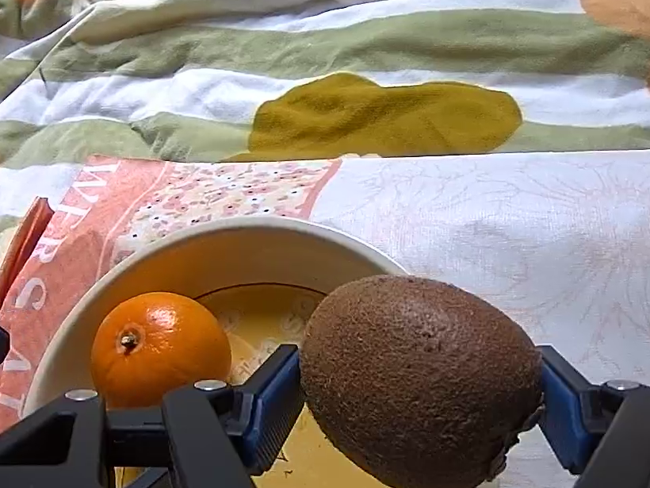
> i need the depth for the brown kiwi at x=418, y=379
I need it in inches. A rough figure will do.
Maybe 4 in.
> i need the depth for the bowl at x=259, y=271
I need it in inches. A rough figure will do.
Maybe 10 in.
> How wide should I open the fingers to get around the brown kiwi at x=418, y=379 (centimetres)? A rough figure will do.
I'd estimate 5 cm.
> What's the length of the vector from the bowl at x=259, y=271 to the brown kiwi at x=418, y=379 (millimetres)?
My estimate is 147 mm.
